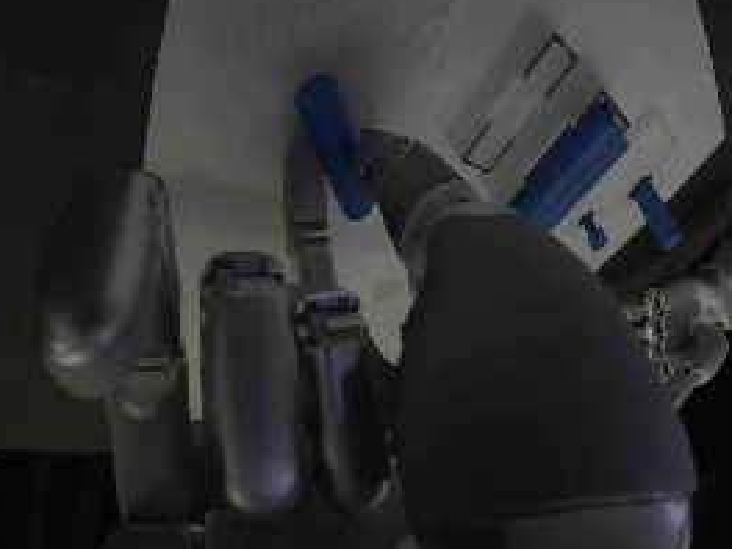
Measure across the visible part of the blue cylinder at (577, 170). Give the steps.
Physical span: about 2.3 cm
Edges: (551, 146), (592, 184)
Span in the image = sqrt((592 - 551)^2 + (184 - 146)^2) = 56 px
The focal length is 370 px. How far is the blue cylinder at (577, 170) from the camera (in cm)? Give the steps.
Distance from the camera = focal length * physical span / span in the image = 370 * 2.3 / 56 = 15.2 cm
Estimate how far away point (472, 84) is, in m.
0.14
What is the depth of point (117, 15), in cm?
8.1
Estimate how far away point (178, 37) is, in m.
0.09
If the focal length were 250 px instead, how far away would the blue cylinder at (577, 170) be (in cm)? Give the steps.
Distance from the camera = focal length * physical span / span in the image = 250 * 2.3 / 56 = 10.3 cm
